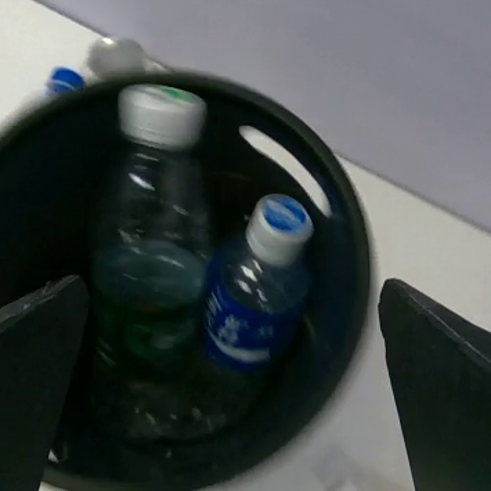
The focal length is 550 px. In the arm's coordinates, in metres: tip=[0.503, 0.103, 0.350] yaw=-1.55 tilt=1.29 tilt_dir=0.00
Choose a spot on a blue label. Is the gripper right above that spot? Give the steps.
Blue label: at (244, 336)
Going straight down, the gripper lands at: (224, 380)
Gap right in the image ≈ 0.010 m
Gap up in the image ≈ 0.023 m
Image right, in the arm's axes = (cos(yaw), sin(yaw)) = (cos(-1.55), sin(-1.55)) = (0.021, -1.000)
Image up, in the arm's axes = (-sin(yaw), cos(yaw)) = (1.000, 0.021)
Move = gap right × image right + gap up × image up = 0.010 × (0.021, -1.000) + 0.023 × (1.000, 0.021) = (0.023, -0.010) m
Target = tip + move = (0.503, 0.103) + (0.023, -0.010) = (0.526, 0.093) m
Length of the move = √(0.023² + (-0.010)²) = 0.025 m
Lined up (within 0.02 m)? 0.025 ≥ 0.02, so no
